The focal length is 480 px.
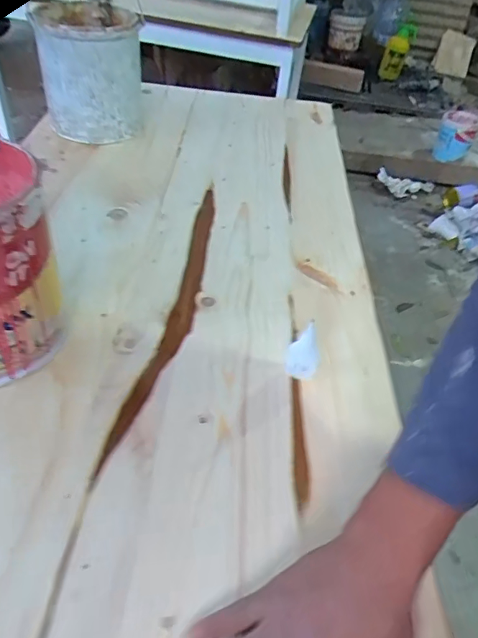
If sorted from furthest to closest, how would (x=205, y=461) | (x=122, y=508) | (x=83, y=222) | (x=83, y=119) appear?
(x=83, y=119) → (x=83, y=222) → (x=205, y=461) → (x=122, y=508)

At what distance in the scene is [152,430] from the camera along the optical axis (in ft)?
1.540

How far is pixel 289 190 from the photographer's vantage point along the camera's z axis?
2.735 ft

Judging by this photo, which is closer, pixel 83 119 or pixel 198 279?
pixel 198 279

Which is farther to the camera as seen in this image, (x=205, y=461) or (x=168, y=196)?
(x=168, y=196)

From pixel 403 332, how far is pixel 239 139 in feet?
3.347

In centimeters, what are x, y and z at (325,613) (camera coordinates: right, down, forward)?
(5.9, 19.9, 32.2)

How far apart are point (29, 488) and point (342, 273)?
0.468 metres

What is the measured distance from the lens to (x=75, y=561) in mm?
382

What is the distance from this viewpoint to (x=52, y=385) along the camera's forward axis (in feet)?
1.633

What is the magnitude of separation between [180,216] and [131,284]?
19.6 cm

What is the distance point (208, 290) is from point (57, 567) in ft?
1.186

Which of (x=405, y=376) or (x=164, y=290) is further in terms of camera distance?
(x=405, y=376)

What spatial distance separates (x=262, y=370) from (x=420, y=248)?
184.7 cm

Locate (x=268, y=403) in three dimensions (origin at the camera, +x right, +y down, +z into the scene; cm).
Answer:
(3.2, 9.1, 50.8)

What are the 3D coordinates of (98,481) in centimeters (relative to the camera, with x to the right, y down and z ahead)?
(-12.7, 14.6, 43.2)

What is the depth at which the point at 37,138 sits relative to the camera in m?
0.918

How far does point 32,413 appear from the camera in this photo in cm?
47.4

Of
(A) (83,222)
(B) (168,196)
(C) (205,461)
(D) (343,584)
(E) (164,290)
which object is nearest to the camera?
(D) (343,584)

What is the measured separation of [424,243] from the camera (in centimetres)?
218.0

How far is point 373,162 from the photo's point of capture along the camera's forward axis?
2597 millimetres

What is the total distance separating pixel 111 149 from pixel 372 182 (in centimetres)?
190.1

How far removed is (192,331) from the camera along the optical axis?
0.570 meters
